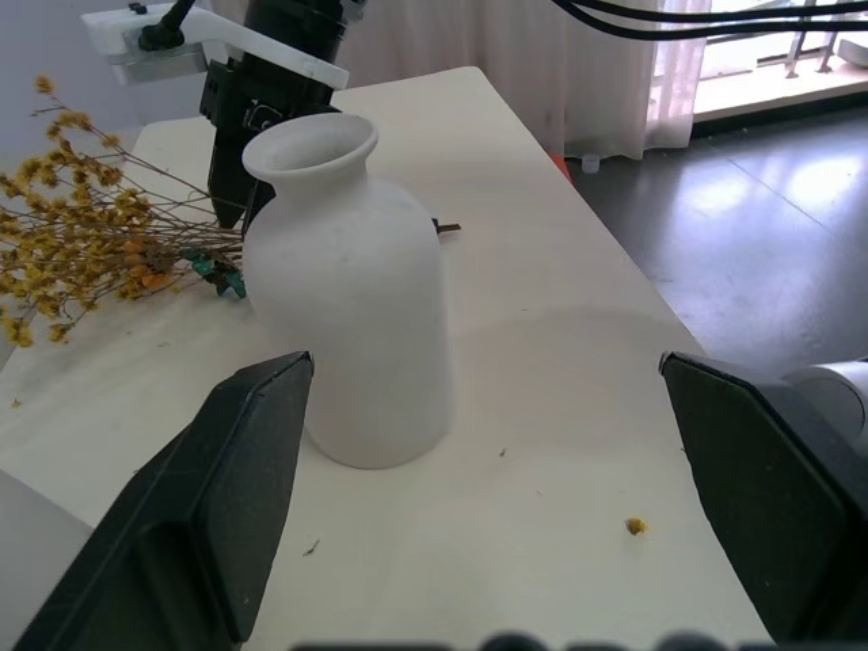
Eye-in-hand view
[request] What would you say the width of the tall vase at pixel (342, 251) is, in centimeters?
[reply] 7.4 cm or so.
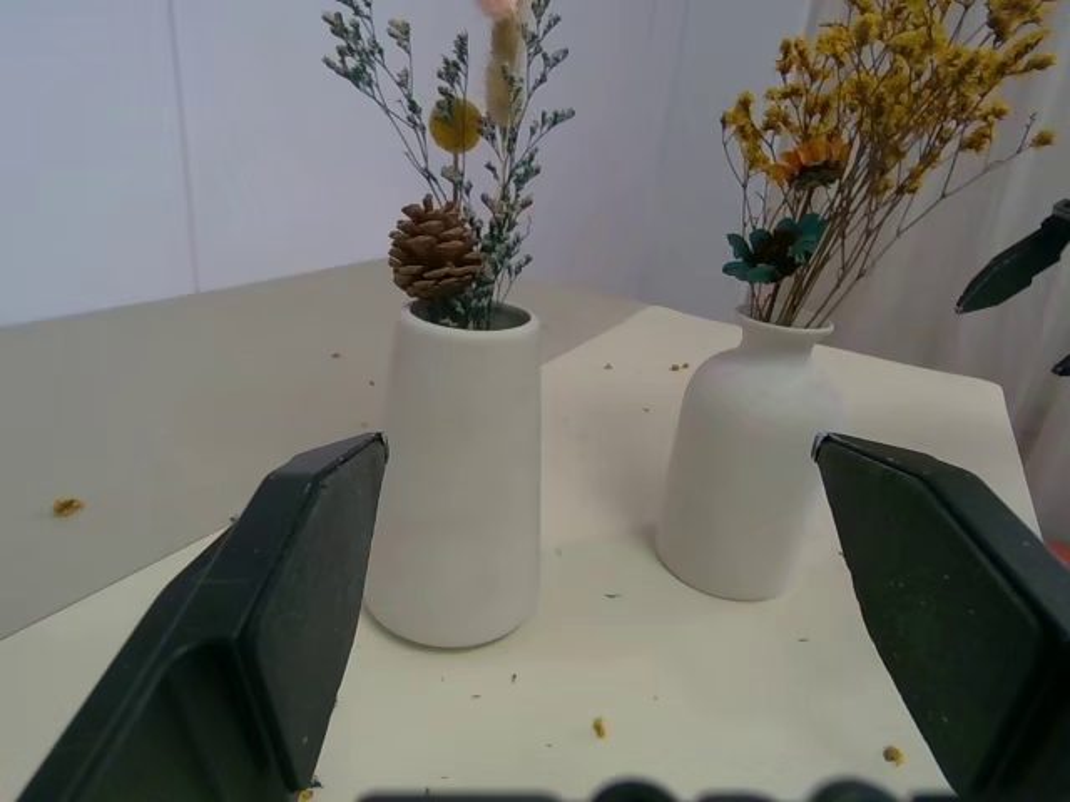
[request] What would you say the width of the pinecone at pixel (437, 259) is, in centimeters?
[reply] 3.2 cm or so.
